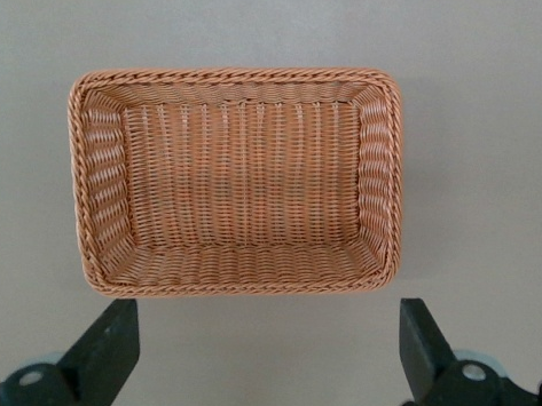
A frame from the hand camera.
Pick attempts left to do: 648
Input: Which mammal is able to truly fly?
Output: The bat
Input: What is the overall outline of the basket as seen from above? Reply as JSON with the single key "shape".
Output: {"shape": "rectangle with rounded corners"}
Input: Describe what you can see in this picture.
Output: An empty, woven, orange-brown basket sits on a plain grey surface, seen from above. Two dark gripper fingers reach in from the bottom corners of the view.
Input: How far back from the lens is the brown basket near (238, 74)? I need it in cm. A rough figure will do.
Output: 44
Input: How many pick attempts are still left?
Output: 648 pick attempts
Input: does the tool need to go right to center on the brown basket near (238, 74)
Output: No
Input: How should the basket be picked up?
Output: Grip it gently by its rim so the weave isn't crushed.
